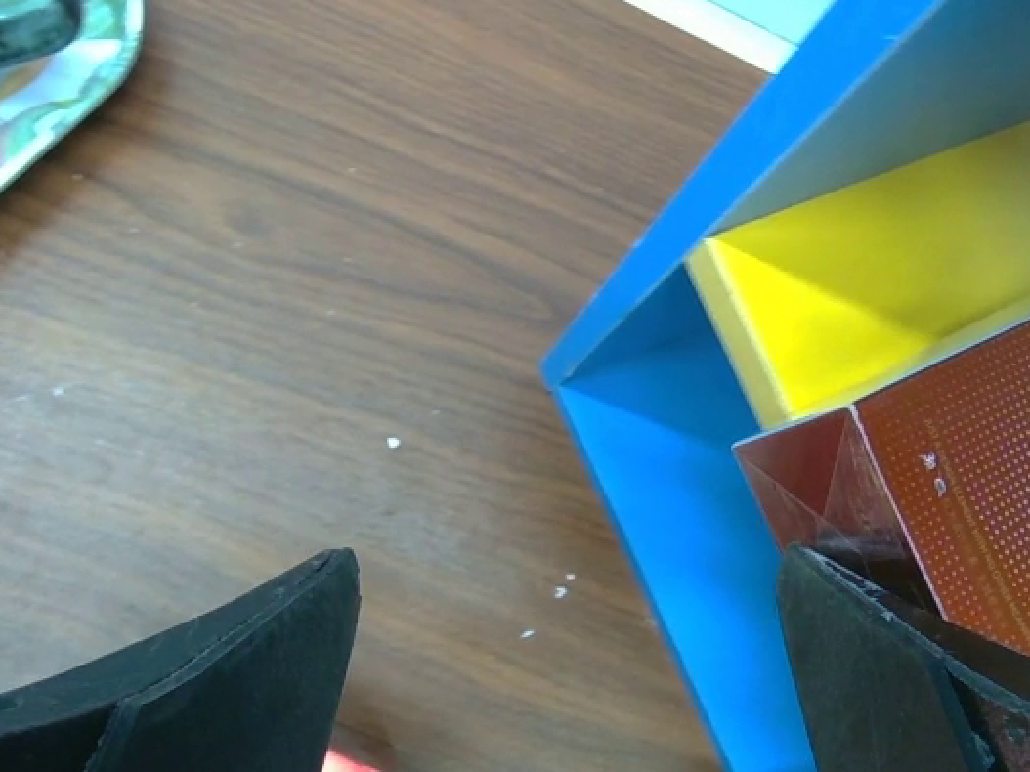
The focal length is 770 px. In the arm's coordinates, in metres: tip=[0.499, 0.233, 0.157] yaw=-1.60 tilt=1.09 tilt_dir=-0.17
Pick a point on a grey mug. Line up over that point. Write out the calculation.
Grey mug: pixel (2, 28)
Where the gripper would land: (472, 593)
Gap right in the image ≈ -0.154 m
Gap up in the image ≈ 0.167 m
Image right, in the arm's axes = (cos(yaw), sin(yaw)) = (cos(-1.60), sin(-1.60)) = (-0.029, -1.000)
Image up, in the arm's axes = (-sin(yaw), cos(yaw)) = (1.000, -0.029)
Move = gap right × image right + gap up × image up = -0.154 × (-0.029, -1.000) + 0.167 × (1.000, -0.029) = (0.171, 0.149) m
Goal = tip + move = (0.499, 0.233) + (0.171, 0.149) = (0.670, 0.382) m
Distance to move = √(0.171² + 0.149²) = 0.227 m
Lined up already (within 0.02 m)? 0.227 ≥ 0.02, so no
